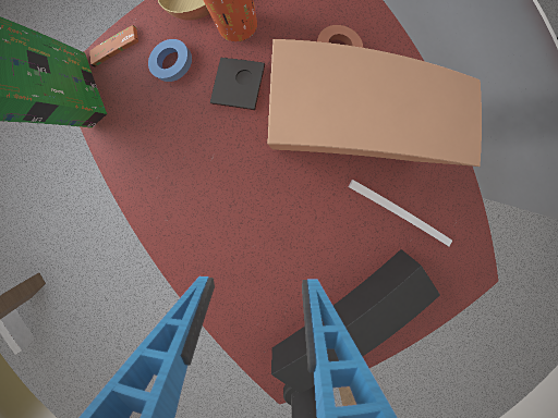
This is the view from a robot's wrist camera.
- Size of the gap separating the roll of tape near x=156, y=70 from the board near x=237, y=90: 4.3 cm
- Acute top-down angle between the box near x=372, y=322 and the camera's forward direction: 47 degrees
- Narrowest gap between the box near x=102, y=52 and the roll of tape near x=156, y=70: 4.7 cm
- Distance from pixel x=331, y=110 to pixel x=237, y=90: 16.6 cm
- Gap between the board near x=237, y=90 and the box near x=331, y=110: 1.9 cm
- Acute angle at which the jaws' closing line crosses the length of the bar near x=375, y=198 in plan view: 26 degrees
